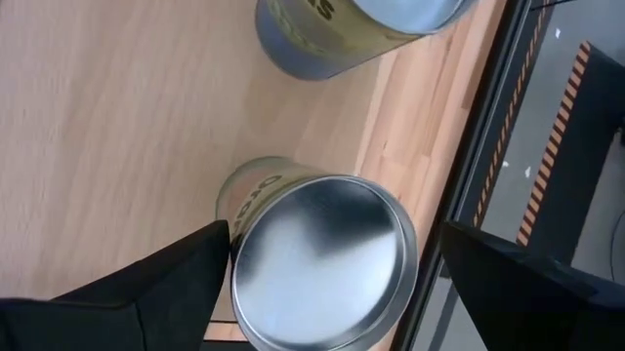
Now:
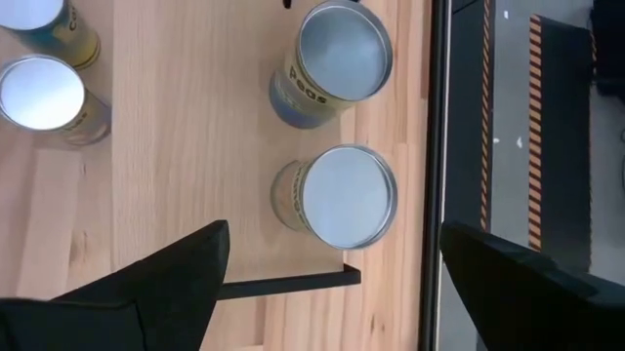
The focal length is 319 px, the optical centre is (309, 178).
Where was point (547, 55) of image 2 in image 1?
[584, 89]
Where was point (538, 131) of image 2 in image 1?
[550, 164]
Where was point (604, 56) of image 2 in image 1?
out of view
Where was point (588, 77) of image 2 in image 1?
[616, 123]
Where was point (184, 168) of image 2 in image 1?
[113, 133]
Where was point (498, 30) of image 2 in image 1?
[544, 48]
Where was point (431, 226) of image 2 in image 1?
[430, 260]
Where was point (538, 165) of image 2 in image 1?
[539, 199]
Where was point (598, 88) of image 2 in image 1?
[621, 136]
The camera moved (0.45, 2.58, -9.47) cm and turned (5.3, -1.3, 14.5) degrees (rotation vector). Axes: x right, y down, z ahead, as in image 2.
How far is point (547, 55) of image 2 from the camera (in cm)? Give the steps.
In image 1: (584, 89)
Lens distortion: small
Corrected for the turn = (584, 89) rotated by (-5.3, 1.3, -14.5) degrees = (561, 53)
Shift in x = 561 - 547 = 14 px
Pixels from centre = 561 - 309 = 252 px
Depth = (focal length × move right - pixels from centre × move ahead) / shift = (319 × 0.45 - 252 × (-9.47)) / 14 = (143.55 - (-2386.44)) / 14 = 2529.99 / 14 = 180.7 cm
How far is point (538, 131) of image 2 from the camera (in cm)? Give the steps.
In image 1: (550, 164)
Lens distortion: small
Corrected for the turn = (550, 164) rotated by (-5.3, 1.3, -14.5) degrees = (552, 132)
Shift in x = 552 - 538 = 14 px
Pixels from centre = 552 - 309 = 243 px
Depth = (focal length × move right - pixels from centre × move ahead) / shift = (319 × 0.45 - 243 × (-9.47)) / 14 = (143.55 - (-2301.21)) / 14 = 2444.76 / 14 = 174.6 cm
